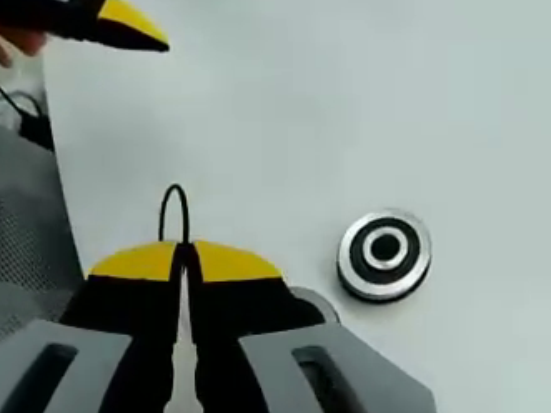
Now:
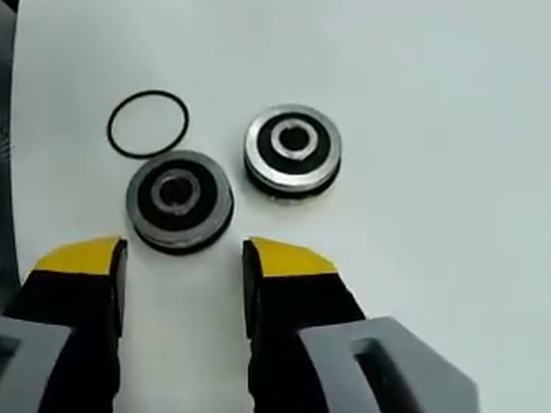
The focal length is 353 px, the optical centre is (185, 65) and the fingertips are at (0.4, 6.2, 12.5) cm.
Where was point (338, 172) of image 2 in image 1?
[430, 261]
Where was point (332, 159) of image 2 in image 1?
[423, 255]
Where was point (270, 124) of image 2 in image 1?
[359, 237]
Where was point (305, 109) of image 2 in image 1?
[389, 211]
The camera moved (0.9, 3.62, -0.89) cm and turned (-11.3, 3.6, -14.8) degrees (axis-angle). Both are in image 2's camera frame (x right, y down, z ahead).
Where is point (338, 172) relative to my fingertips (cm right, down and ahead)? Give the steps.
Match in image 1: (430, 261)
Lens distortion: too large to triangulate
Depth ≈ 13.6 cm
Right of the camera ≈ 6.6 cm
Down from the camera ≈ 4.6 cm
Offset = (right, down, depth) - fingertips = (6.6, 4.6, 13.6) - (0.4, 6.2, 12.5) = (6.2, -1.6, 1.1) cm
Would the fingertips close on that exact spot? no
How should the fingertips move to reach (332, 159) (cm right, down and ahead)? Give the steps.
Match in image 1: (423, 255)
Lens distortion: too large to triangulate
Depth ≈ 13.1 cm
Right of the camera ≈ 5.9 cm
Down from the camera ≈ 3.8 cm
Offset = (right, down, depth) - fingertips = (5.9, 3.8, 13.1) - (0.4, 6.2, 12.5) = (5.5, -2.4, 0.6) cm
Would the fingertips close on that exact spot? no
